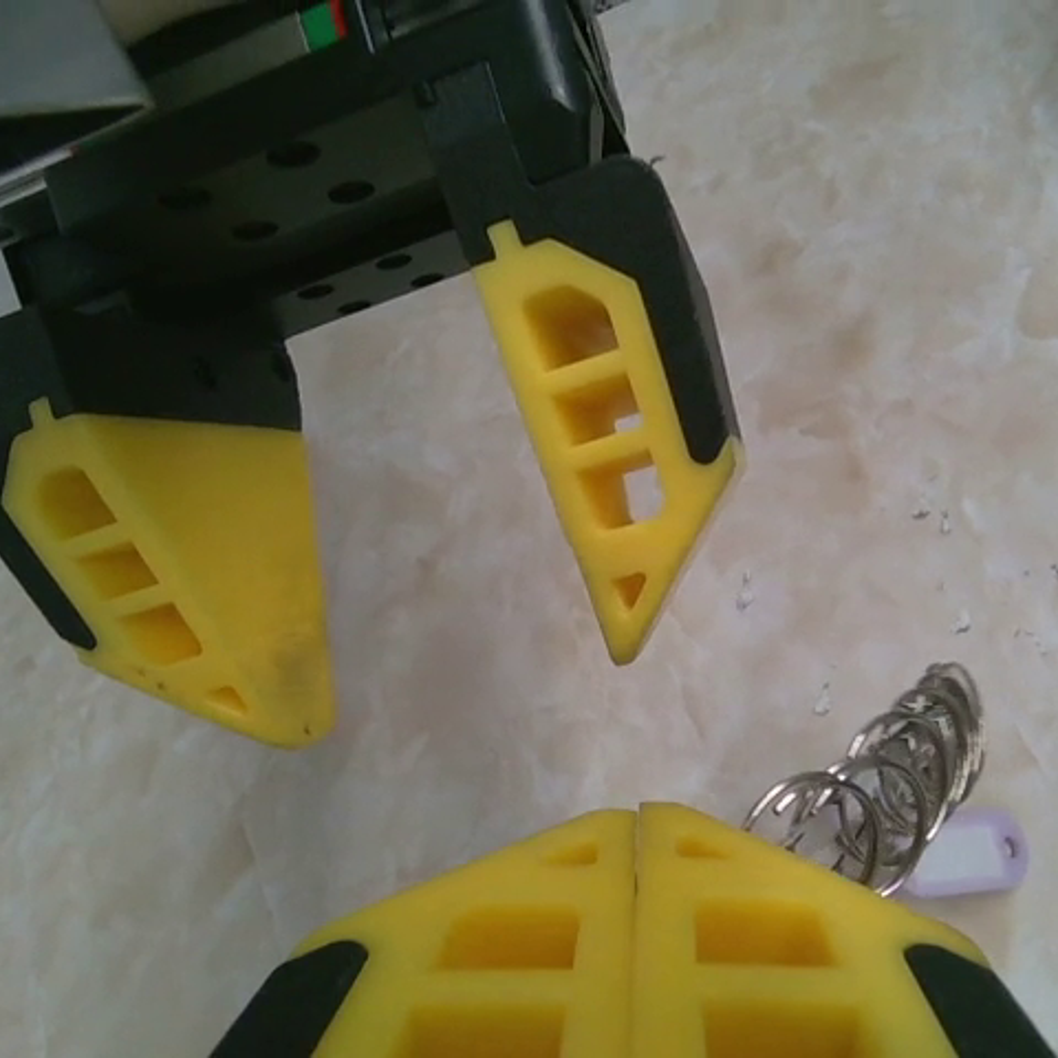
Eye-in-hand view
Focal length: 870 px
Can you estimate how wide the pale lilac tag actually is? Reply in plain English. 3.1 cm
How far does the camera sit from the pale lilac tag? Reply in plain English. It's 26.1 cm away.
